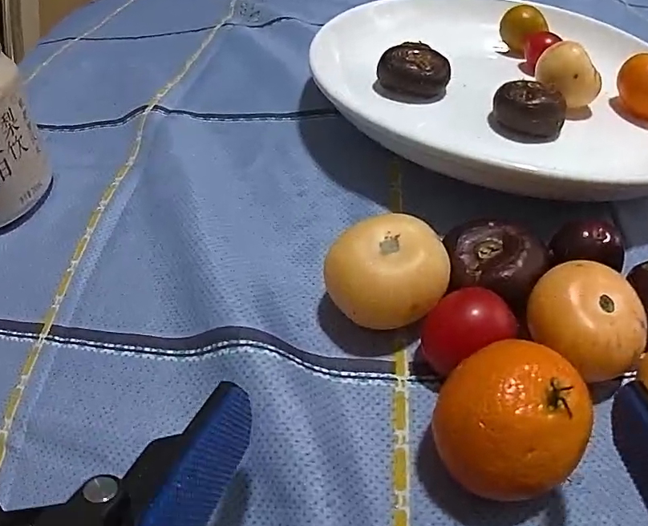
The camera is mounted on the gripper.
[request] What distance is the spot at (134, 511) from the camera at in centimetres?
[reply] 7.5
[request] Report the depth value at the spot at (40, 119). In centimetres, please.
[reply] 31.6
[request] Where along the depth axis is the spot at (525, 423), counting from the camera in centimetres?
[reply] 10.9
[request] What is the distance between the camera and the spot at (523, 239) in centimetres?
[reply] 17.4
